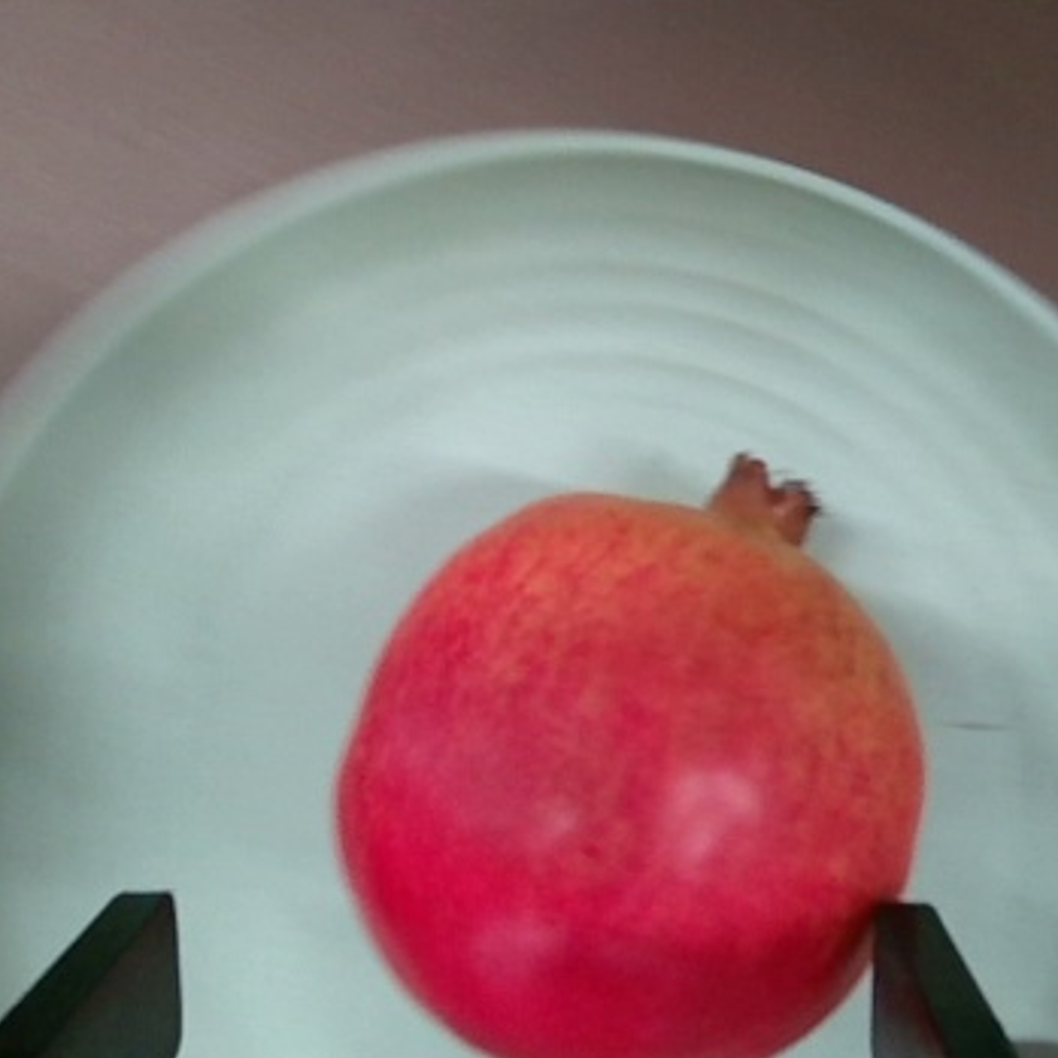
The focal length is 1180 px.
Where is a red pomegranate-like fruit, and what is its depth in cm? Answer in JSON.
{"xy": [632, 783], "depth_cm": 13.5}
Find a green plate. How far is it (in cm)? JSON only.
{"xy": [180, 586], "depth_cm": 20.6}
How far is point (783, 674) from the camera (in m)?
0.143
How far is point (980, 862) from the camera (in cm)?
20.2
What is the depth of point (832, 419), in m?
0.203
